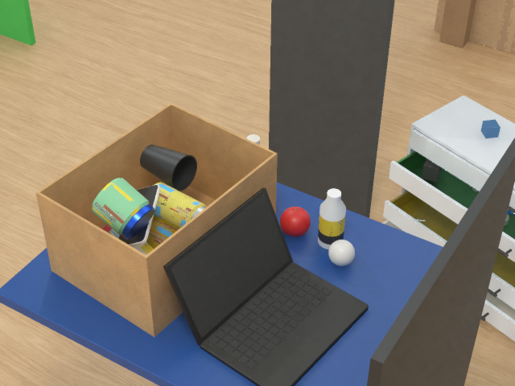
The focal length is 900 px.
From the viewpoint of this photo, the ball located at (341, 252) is 1.91 m away.
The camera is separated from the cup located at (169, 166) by 1.89 m.
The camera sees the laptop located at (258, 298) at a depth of 1.86 m.
